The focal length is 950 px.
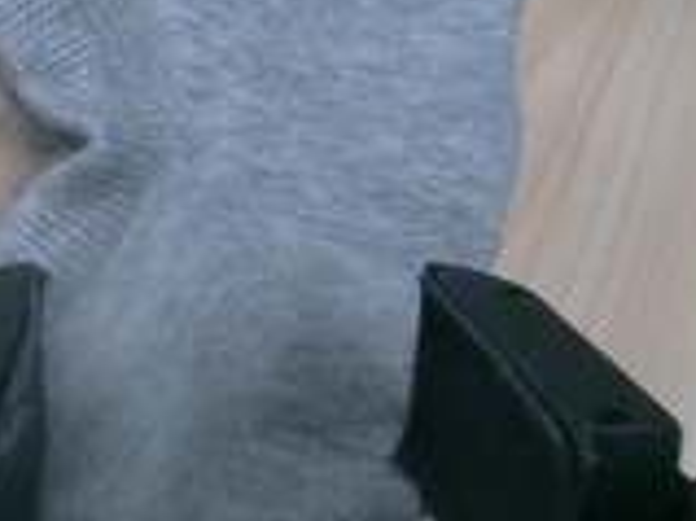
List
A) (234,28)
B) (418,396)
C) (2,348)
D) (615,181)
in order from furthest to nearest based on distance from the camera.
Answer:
1. (615,181)
2. (234,28)
3. (418,396)
4. (2,348)

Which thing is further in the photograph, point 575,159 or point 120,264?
point 575,159

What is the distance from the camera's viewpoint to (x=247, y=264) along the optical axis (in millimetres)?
102

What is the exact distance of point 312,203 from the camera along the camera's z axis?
11.3cm

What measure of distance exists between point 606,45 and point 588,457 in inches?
4.45

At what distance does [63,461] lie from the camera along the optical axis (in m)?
0.089

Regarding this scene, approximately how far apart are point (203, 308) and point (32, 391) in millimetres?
22

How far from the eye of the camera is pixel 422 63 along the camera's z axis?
0.141 meters

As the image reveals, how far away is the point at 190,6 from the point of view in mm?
121

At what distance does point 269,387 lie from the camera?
0.320ft

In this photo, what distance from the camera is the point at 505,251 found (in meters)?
0.133

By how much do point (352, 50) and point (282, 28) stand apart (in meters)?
0.012

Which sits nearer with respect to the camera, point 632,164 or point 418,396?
point 418,396

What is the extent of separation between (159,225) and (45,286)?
0.014 m

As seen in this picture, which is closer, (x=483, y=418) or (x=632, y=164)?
(x=483, y=418)

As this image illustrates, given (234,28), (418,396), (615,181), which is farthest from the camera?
(615,181)

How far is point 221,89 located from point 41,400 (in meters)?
0.048

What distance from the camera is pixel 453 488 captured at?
9.0 centimetres

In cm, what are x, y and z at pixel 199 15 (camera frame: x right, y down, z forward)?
(-1.9, -3.1, 12.1)

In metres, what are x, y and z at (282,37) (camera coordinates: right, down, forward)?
(-0.009, -0.030, 0.128)

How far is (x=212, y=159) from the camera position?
109mm

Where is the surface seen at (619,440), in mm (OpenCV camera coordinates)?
(18, 13, 72)

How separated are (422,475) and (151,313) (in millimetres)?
31
